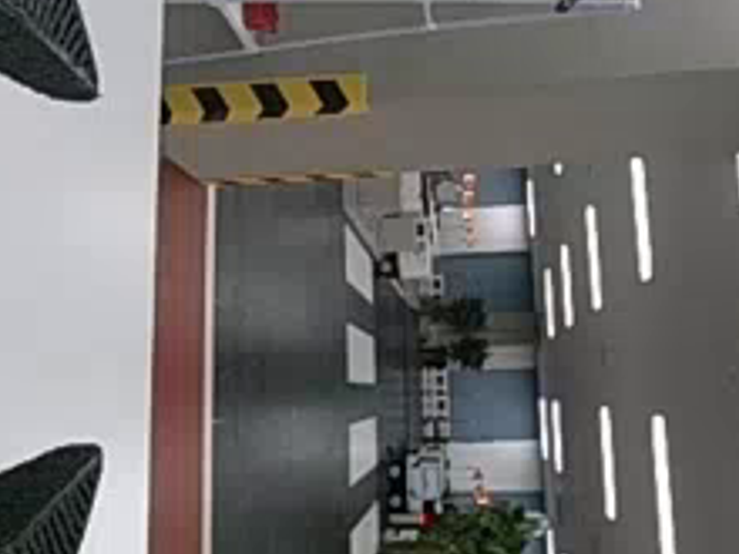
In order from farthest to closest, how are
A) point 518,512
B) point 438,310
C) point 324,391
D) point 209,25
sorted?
1. point 438,310
2. point 518,512
3. point 324,391
4. point 209,25

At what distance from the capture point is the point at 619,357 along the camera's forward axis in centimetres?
756.3

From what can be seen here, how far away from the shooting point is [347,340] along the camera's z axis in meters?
6.836

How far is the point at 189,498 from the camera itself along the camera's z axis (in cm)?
291.7

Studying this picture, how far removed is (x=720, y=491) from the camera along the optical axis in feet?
15.444

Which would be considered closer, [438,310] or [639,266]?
[639,266]

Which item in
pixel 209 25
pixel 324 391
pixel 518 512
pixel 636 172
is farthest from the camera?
pixel 518 512

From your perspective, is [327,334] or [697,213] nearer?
[697,213]

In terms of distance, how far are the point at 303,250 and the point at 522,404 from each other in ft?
22.201

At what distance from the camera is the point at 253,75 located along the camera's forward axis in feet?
7.363

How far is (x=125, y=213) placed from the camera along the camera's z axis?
1.919 ft

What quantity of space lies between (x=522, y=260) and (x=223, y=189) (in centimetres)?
834.8

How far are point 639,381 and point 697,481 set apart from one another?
67.93 inches

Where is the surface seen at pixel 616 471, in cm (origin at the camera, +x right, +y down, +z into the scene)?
(267.3, 210.8, 783.7)

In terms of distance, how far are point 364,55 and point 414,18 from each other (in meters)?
0.192

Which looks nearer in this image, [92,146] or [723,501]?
[92,146]

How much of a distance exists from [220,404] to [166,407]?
59.2cm

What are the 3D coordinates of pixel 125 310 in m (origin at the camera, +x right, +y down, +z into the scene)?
(-0.192, 0.026, 0.578)

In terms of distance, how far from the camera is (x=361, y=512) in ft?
23.343

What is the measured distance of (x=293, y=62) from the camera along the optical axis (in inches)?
88.11

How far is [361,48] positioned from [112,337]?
72.01 inches

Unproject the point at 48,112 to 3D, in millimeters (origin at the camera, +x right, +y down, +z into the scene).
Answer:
(-210, -108, 479)

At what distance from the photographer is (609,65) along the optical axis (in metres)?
2.111
